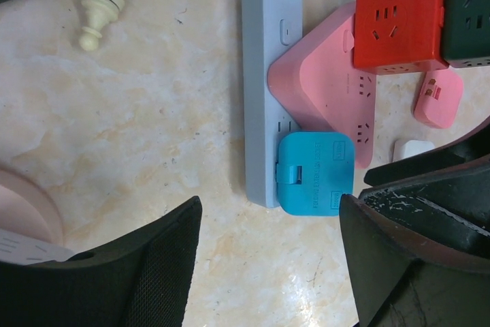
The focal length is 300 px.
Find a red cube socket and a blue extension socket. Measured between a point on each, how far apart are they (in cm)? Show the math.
Red cube socket: at (398, 24), depth ≈ 21.0 cm
Blue extension socket: at (316, 163), depth ≈ 22.0 cm
Offset in the image plane ≈ 11.6 cm
Depth offset = 22.0 - 21.0 = 1.0 cm
Total distance = √(offset in the image plane² + depth offset²) = √(11.6² + 1.0²) = 11.6 cm
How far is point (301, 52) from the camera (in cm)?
20.7
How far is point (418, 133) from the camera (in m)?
0.352
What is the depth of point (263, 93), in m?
0.218
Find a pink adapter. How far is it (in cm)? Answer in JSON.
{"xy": [442, 86], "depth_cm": 33.5}
